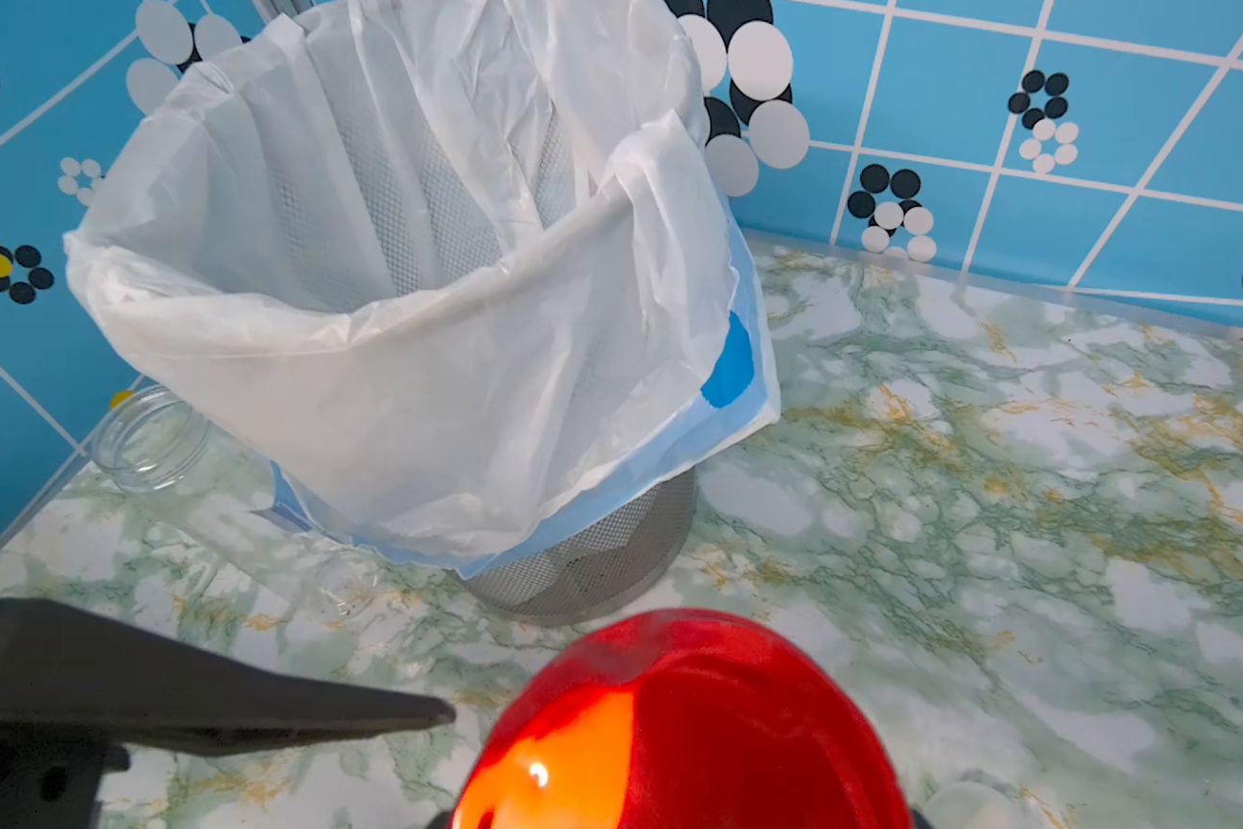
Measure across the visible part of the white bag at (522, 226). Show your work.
True span ≈ 21.4 cm
Edge pixels: (275, 470), (697, 54)
Span in pixels = √((697 - 275)² + (470 - 54)²) = 593 px
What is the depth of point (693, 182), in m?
0.225
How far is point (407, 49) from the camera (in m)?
0.323
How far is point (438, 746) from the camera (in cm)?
38.8
